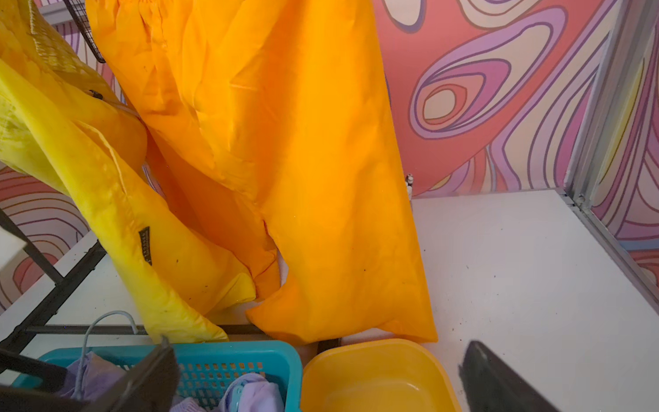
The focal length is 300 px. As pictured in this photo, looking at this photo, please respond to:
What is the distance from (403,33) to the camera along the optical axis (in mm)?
508

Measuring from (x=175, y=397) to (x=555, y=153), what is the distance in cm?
71.8

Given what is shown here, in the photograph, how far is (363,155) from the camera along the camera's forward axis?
8.71 inches

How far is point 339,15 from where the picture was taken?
17.6 centimetres

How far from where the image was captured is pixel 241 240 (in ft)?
1.721

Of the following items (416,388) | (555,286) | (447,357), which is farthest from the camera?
(555,286)

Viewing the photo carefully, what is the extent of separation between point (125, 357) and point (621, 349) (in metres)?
0.594

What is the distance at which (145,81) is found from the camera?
300 millimetres

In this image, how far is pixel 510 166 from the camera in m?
0.615

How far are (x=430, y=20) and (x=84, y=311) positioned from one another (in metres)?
0.801

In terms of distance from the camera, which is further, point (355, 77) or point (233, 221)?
point (233, 221)

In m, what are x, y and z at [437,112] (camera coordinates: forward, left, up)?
(0.576, -0.209, 0.171)

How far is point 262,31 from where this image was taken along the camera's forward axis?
19.1 centimetres

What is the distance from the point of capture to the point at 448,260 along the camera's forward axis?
1.687ft

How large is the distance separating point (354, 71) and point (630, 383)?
0.442m

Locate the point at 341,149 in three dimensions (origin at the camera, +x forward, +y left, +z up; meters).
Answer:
(0.224, -0.009, 0.040)

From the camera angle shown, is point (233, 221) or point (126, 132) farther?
point (233, 221)

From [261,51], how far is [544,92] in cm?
55.5

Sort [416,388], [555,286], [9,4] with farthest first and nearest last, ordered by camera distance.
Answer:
[555,286] → [416,388] → [9,4]

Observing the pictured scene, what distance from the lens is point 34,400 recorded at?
0.196 metres

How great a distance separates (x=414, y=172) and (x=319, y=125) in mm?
467

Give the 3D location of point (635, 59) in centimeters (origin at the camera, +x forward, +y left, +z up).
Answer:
(45.5, -46.7, 21.0)

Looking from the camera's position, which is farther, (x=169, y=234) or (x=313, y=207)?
(x=169, y=234)
